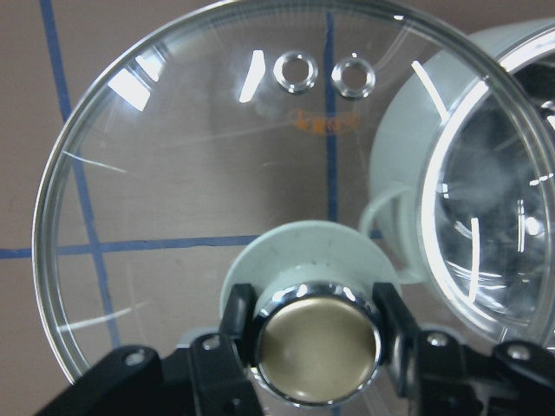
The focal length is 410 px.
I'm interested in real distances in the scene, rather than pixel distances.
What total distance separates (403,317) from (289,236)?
4.9 cm

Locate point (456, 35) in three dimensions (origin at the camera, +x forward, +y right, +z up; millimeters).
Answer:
(180, 77, 76)

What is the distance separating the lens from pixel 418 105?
0.256 meters

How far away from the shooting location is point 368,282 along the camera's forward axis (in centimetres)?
15.0

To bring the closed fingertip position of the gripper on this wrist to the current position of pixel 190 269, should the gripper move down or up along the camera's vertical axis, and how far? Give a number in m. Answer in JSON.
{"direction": "down", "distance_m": 0.027}

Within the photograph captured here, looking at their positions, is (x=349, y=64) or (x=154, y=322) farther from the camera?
(x=154, y=322)

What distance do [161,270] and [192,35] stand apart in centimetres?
28.7

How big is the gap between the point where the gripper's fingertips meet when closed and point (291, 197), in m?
0.246

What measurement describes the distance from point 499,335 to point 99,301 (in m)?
0.373

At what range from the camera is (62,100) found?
1.206ft

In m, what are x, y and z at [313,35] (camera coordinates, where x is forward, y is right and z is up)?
(0.360, 0.026, 0.153)

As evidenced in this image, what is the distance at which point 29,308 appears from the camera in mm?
425

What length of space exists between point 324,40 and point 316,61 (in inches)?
0.77

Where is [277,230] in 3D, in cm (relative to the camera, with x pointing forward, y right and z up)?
(15.1, -0.3, -0.9)

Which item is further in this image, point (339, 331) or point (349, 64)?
point (349, 64)

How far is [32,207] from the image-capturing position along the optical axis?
0.394m

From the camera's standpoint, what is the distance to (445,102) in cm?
21.4

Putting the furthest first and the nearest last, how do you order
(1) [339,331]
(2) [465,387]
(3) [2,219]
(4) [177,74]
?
(3) [2,219]
(4) [177,74]
(1) [339,331]
(2) [465,387]

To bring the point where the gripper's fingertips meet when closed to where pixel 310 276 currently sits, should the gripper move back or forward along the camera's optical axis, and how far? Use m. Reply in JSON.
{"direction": "back", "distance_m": 0.022}

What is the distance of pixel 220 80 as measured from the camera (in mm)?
366

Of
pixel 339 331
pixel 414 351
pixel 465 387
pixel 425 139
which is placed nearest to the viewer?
pixel 465 387

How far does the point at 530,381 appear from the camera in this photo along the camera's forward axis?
0.092 meters

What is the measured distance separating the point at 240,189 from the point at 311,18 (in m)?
0.168

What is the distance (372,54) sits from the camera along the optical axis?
0.363 m

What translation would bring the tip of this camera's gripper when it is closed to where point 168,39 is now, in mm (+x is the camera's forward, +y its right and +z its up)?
(20, -63, 113)

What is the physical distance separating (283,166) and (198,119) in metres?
0.091
